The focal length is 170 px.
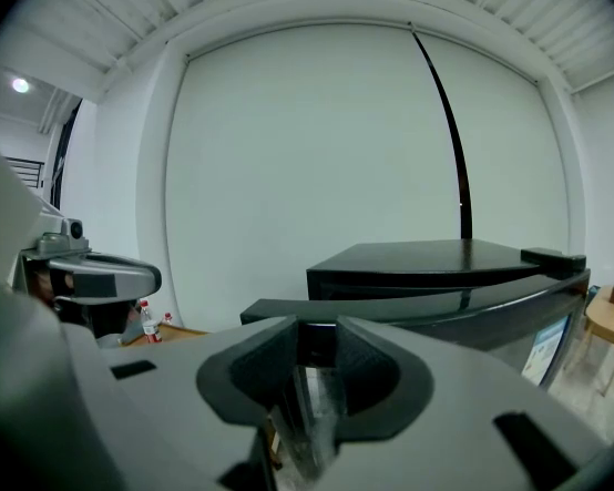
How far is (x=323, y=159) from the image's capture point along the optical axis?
74.6cm

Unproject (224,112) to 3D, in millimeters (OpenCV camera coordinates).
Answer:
(-496, -767, 762)

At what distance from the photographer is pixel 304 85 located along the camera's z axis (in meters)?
0.699

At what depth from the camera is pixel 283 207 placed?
795mm

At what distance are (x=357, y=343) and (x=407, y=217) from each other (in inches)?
32.92

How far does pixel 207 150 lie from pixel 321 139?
25.47 inches

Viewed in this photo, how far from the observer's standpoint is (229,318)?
2.940 ft

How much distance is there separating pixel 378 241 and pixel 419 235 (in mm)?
227

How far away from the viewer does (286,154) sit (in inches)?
29.94

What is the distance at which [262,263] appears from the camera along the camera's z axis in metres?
0.839

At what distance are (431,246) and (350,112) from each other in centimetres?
78.3

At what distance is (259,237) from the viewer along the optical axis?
32.48 inches

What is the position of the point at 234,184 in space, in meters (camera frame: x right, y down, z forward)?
(-0.381, -0.313, 0.806)

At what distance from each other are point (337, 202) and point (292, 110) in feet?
1.823

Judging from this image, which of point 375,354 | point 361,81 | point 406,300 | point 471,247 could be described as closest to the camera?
point 375,354

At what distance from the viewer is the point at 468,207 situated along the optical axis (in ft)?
2.222

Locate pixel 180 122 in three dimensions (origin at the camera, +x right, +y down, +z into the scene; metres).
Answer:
(-0.855, -0.792, 0.798)

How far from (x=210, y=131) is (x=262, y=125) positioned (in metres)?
0.335

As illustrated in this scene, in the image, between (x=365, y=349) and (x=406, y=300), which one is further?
(x=406, y=300)

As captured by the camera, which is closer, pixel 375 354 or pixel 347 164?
pixel 375 354

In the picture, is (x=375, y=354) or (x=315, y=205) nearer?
(x=375, y=354)

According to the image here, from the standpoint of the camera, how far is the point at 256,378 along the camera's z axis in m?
0.067

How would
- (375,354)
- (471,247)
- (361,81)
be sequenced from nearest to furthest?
(375,354), (471,247), (361,81)
